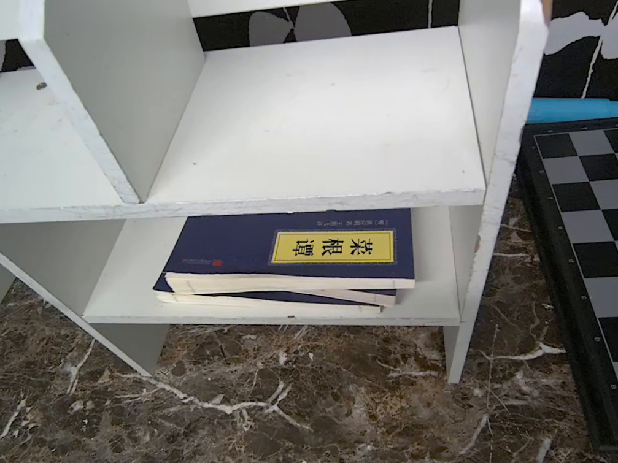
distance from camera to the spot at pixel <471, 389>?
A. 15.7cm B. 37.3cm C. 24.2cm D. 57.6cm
B
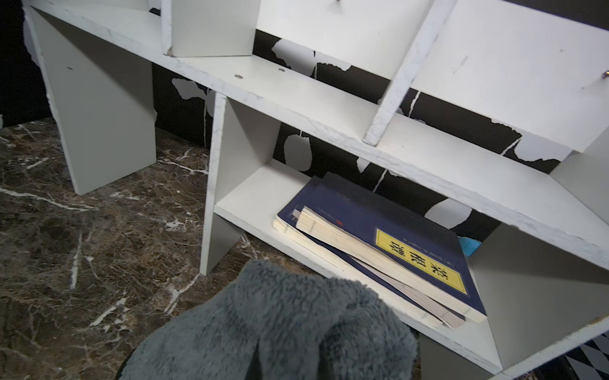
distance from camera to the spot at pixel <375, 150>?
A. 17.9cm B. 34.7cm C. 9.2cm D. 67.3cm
A
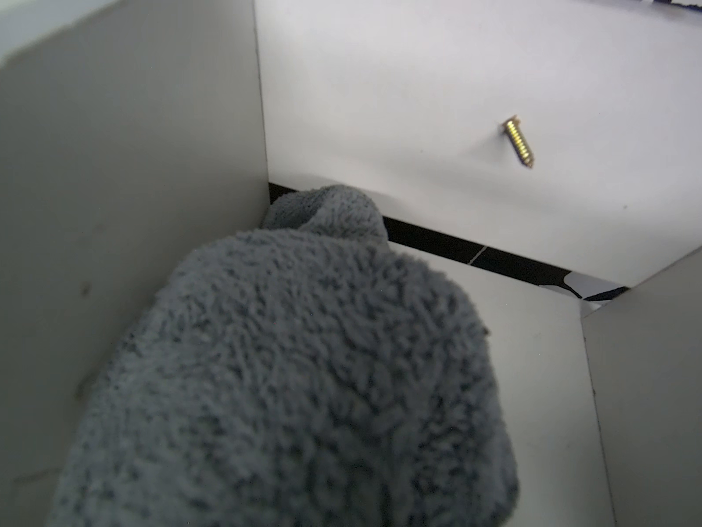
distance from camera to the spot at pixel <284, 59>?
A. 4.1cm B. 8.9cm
B
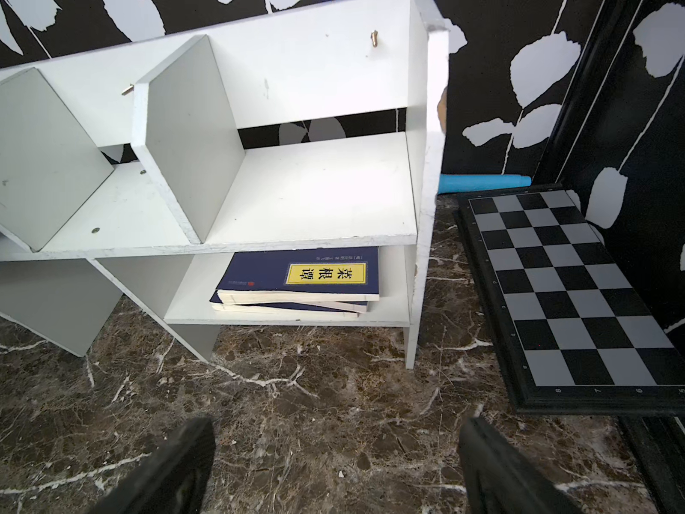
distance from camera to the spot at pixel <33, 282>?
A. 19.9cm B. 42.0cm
B
